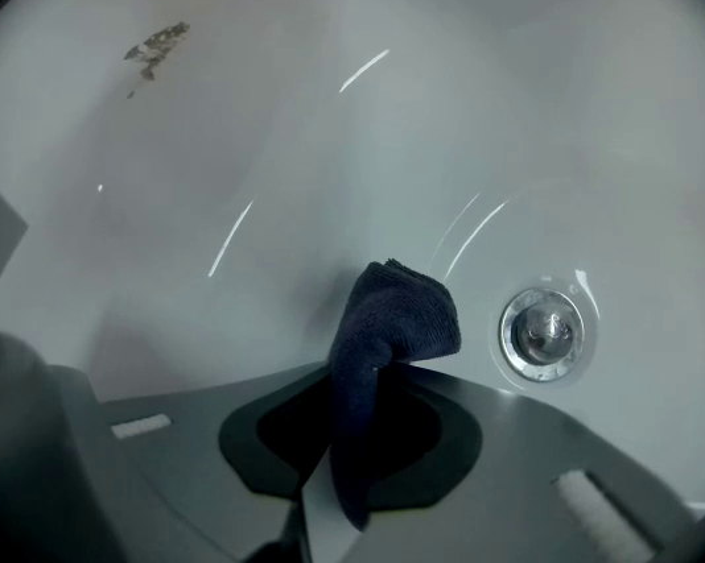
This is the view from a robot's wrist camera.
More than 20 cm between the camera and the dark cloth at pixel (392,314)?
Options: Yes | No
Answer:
No
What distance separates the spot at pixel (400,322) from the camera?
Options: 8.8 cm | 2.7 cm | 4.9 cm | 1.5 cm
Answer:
8.8 cm
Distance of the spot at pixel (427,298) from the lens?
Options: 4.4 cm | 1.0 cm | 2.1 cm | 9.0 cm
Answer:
9.0 cm
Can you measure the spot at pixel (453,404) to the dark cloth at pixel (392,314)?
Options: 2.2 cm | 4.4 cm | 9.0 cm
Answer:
4.4 cm
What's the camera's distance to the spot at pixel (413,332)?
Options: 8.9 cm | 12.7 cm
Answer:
8.9 cm
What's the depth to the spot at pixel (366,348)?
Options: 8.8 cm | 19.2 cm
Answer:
8.8 cm
